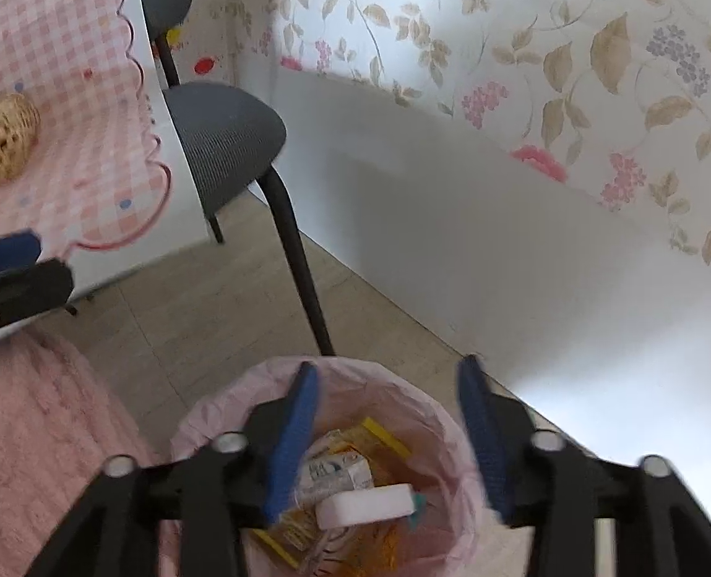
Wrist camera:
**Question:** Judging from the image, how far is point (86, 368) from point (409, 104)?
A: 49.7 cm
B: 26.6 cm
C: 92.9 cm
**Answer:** A

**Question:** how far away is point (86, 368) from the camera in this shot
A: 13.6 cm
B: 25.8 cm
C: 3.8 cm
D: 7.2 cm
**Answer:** B

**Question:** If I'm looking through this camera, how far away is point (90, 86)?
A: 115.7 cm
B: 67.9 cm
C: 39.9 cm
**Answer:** C

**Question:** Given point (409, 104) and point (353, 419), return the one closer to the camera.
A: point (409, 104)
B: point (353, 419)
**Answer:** B

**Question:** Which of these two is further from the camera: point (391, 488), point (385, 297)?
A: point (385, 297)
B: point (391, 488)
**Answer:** A

